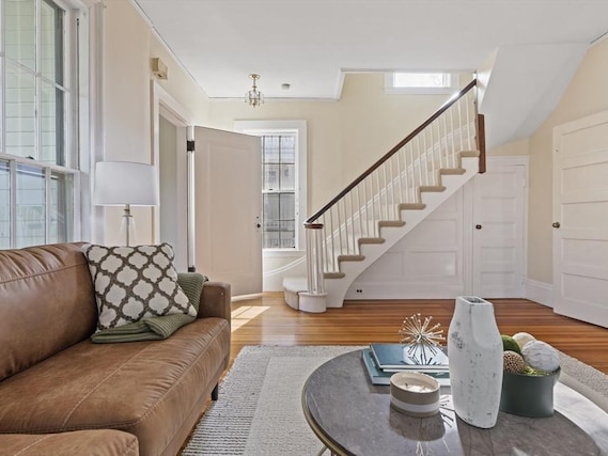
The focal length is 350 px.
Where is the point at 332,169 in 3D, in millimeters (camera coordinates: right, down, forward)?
(418, -844, 4980)

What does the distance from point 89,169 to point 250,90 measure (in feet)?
9.01

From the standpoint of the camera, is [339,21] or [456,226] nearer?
[339,21]

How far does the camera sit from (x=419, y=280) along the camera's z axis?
4500 millimetres

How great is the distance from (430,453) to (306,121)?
4.62 metres

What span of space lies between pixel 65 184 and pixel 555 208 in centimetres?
455

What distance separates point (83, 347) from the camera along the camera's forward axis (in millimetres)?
1521

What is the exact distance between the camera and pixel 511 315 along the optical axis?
12.1 feet

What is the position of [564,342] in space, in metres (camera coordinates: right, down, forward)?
(2.22, 0.97, 2.90)

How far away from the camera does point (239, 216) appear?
4.48 m

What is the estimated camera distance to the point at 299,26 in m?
3.08

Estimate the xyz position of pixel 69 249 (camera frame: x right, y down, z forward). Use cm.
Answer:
(-115, 11, 173)

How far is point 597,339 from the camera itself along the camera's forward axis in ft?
9.69

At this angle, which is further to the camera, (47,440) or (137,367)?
(137,367)

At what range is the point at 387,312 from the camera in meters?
3.85

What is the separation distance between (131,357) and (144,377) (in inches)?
8.3

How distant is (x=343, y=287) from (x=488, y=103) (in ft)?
8.85

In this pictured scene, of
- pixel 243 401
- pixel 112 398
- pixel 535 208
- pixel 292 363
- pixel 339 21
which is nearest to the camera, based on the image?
pixel 112 398

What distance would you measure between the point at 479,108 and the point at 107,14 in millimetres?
3700

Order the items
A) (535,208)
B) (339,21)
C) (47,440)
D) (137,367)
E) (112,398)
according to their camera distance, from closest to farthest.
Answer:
(47,440) → (112,398) → (137,367) → (339,21) → (535,208)

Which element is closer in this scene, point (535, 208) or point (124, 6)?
point (124, 6)

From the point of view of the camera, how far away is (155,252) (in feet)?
6.27

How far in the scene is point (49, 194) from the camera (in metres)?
2.07
